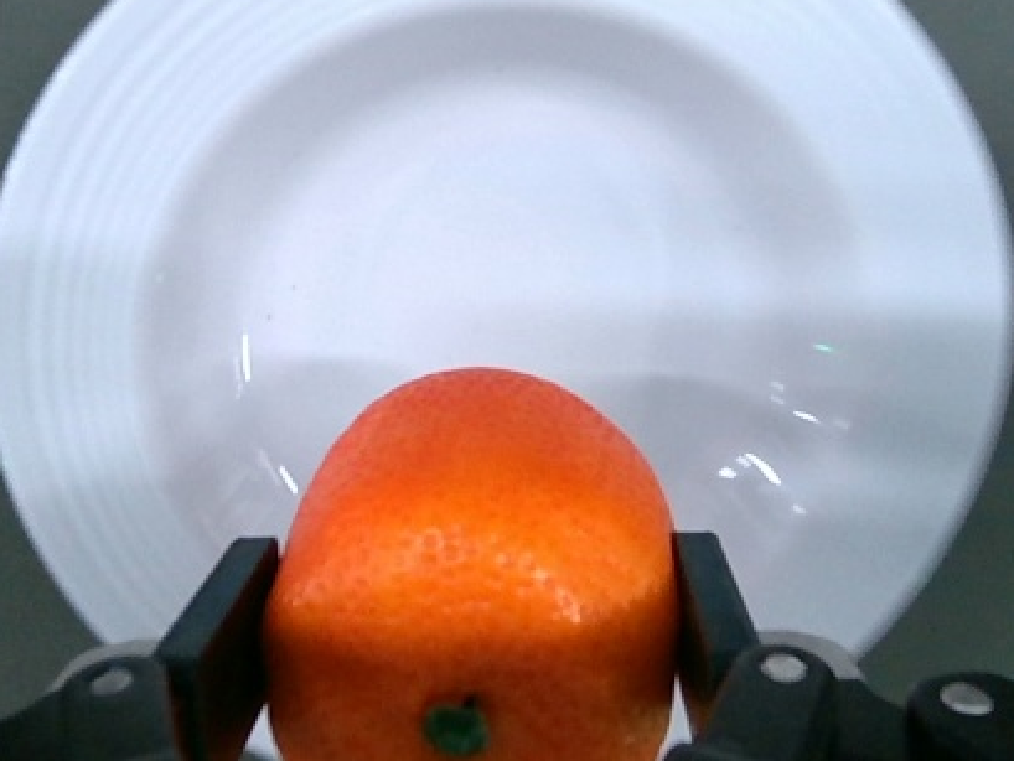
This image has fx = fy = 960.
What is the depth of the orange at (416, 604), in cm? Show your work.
Real span ≈ 5.8 cm
Edges: (268, 604), (675, 604)
Span in the image = 675 - 268 = 407 px
Distance from the camera = focal length * real span / span in the image = 960 * 5.8 / 407 = 13.7 cm
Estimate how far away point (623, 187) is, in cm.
22.1
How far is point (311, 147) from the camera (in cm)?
21.2
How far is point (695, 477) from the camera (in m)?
0.228
